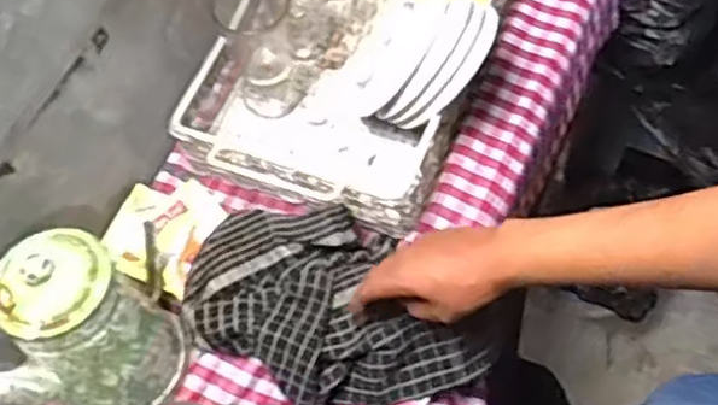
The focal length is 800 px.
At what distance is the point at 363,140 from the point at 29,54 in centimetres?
34.6

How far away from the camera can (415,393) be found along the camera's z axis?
738 mm

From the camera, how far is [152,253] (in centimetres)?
77.5

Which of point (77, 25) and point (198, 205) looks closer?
point (77, 25)

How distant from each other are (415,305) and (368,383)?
0.105 metres

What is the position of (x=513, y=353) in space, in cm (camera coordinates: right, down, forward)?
(29.5, 28.9, 152.1)

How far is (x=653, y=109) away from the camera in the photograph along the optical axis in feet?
3.963

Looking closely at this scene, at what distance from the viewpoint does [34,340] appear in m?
0.630

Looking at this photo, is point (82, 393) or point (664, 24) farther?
point (664, 24)

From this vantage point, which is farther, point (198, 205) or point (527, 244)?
point (198, 205)

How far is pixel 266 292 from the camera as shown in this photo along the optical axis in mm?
774

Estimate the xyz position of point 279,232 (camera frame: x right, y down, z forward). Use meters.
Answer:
(-0.078, 0.029, 0.789)

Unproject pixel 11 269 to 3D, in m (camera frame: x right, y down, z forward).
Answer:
(-0.271, 0.052, 0.636)

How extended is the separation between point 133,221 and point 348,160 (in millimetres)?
233

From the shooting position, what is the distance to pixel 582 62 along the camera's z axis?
3.092ft

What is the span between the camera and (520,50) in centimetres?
90.3

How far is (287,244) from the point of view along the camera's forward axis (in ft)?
2.593

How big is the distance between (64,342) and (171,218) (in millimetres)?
205

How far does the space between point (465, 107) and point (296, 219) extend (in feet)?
0.733

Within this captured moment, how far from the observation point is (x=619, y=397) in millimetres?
1520

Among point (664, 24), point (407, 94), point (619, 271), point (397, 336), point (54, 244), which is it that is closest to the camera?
point (619, 271)

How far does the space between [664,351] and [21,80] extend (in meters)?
1.293

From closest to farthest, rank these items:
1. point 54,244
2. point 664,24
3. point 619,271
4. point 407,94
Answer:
point 619,271, point 54,244, point 407,94, point 664,24
